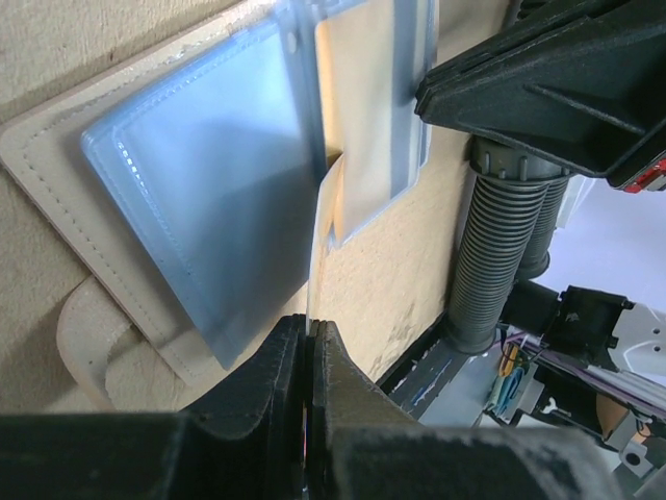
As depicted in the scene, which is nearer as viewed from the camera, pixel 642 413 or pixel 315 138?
pixel 315 138

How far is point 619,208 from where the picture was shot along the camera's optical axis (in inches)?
28.94

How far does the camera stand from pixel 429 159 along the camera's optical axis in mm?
253

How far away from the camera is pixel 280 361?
0.099m

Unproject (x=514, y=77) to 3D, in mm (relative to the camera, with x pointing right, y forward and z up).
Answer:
(64, 158, 61)

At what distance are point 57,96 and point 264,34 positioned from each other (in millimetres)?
54

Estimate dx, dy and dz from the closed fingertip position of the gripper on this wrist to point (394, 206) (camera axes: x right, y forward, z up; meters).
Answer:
(0.041, 0.093, 0.048)

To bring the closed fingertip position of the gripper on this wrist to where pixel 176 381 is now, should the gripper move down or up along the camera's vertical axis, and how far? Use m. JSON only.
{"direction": "down", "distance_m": 0.021}

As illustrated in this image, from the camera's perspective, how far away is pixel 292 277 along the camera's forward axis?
173mm

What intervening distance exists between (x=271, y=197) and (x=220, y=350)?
2.11 inches

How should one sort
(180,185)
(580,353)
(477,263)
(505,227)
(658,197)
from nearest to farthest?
1. (180,185)
2. (505,227)
3. (477,263)
4. (580,353)
5. (658,197)

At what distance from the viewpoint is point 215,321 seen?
145 millimetres

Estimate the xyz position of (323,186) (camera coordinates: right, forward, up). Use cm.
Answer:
(-0.3, 15.2, 2.1)

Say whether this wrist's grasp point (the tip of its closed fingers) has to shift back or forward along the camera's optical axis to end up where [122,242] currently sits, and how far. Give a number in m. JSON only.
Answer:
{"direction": "back", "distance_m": 0.034}

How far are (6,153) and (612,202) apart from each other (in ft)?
2.761

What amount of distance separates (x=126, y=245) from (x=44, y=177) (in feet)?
0.091

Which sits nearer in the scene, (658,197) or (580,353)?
(580,353)

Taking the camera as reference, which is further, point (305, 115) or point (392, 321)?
point (392, 321)

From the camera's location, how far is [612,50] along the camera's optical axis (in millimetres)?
150

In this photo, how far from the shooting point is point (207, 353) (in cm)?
16.0

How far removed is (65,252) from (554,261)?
2.875 feet

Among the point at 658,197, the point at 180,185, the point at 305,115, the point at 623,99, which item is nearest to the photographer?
the point at 180,185

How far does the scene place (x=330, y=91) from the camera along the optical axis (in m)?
0.142

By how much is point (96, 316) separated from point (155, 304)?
0.017 m

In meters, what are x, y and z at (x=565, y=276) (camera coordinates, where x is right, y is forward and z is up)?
(0.436, 0.837, -0.050)

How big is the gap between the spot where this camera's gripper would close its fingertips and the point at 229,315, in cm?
2.7

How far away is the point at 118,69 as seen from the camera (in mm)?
97
